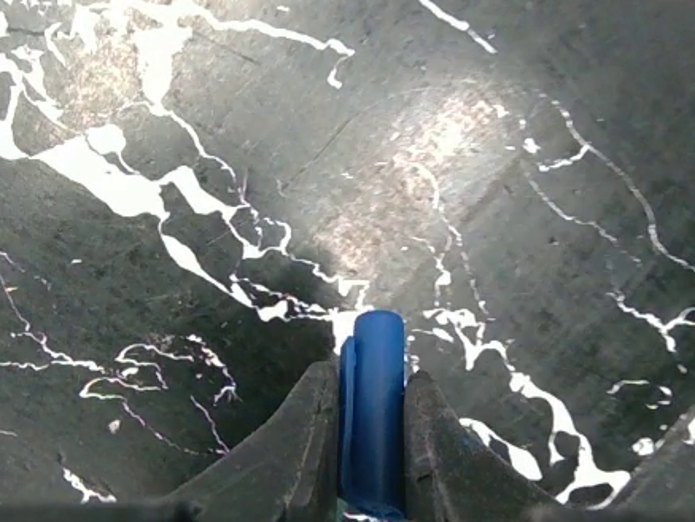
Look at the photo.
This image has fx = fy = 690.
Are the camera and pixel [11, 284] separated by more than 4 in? yes
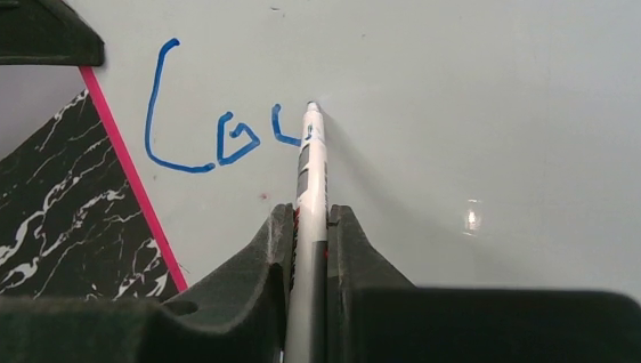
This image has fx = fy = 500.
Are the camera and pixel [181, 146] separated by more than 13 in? no
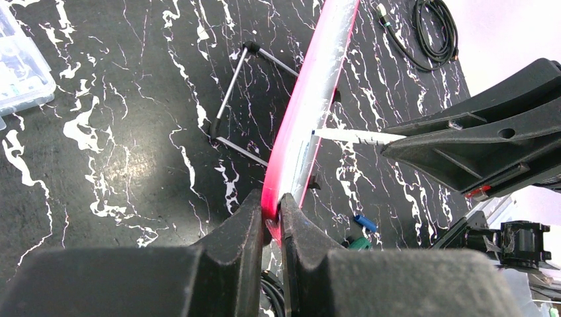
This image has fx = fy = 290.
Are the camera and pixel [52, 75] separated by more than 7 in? yes
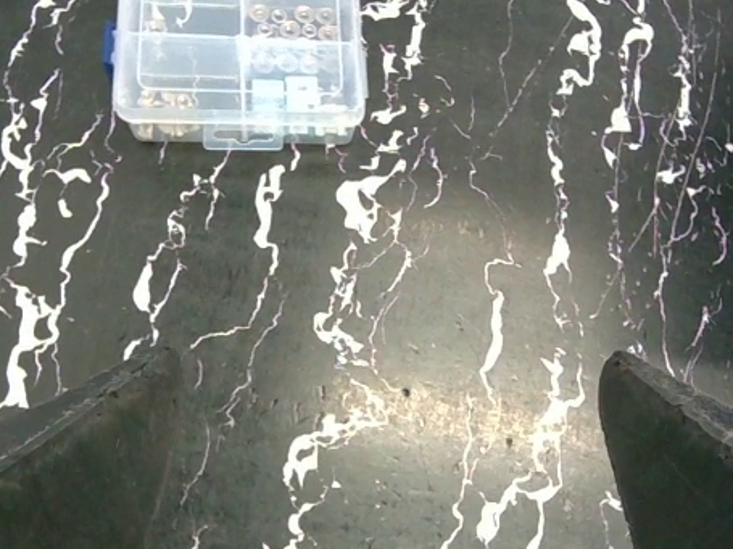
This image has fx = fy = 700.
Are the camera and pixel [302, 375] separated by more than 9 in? yes
